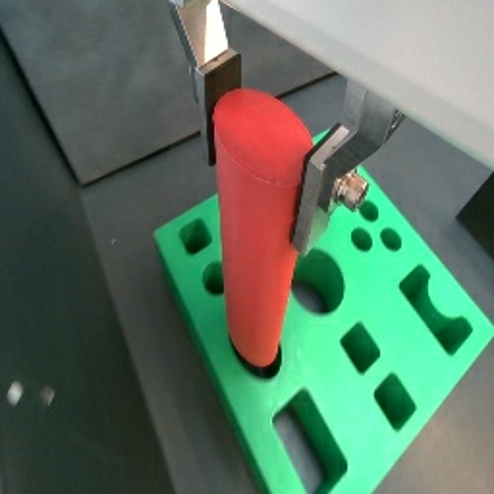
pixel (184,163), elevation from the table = 0.0 cm
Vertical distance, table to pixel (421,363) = 5.0 cm
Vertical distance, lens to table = 29.1 cm
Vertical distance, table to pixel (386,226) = 5.0 cm
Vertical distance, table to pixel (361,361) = 2.1 cm
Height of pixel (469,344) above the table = 5.0 cm
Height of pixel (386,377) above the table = 4.5 cm
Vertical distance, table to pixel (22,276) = 11.8 cm
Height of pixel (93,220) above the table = 0.0 cm
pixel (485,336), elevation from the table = 5.0 cm
